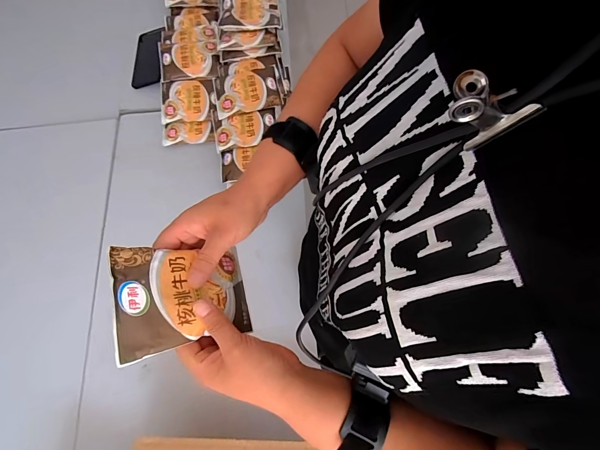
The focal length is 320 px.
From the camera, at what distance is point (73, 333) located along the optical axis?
1015 mm

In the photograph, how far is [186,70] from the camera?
701 mm

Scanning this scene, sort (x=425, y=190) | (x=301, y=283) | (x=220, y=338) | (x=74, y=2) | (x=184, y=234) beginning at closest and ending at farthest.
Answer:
1. (x=425, y=190)
2. (x=220, y=338)
3. (x=184, y=234)
4. (x=301, y=283)
5. (x=74, y=2)

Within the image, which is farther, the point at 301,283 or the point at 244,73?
the point at 244,73

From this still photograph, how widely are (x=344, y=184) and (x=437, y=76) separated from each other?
4.07 inches

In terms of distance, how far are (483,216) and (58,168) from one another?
1.11 meters

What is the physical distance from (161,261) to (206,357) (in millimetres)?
98

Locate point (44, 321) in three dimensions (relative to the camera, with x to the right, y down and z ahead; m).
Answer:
(-0.765, 0.291, 0.978)

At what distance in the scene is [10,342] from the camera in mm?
917

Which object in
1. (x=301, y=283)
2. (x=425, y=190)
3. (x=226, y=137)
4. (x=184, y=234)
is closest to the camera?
(x=425, y=190)

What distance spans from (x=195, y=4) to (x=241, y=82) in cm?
33.4

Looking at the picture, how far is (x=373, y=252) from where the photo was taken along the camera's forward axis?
0.24 metres

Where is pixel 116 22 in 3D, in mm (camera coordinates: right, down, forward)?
(-688, -761, 1233)

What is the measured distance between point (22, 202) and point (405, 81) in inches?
43.49

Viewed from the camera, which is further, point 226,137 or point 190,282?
point 226,137

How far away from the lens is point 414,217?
0.701ft

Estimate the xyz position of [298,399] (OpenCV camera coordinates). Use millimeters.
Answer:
(-1, 146, 267)

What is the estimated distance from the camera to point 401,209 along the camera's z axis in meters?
0.23

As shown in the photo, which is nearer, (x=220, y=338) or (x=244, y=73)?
(x=220, y=338)

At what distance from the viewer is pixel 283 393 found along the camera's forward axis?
0.882ft

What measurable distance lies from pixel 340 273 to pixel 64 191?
1031 millimetres

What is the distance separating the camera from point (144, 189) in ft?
2.23

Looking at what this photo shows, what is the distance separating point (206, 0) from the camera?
2.653 feet
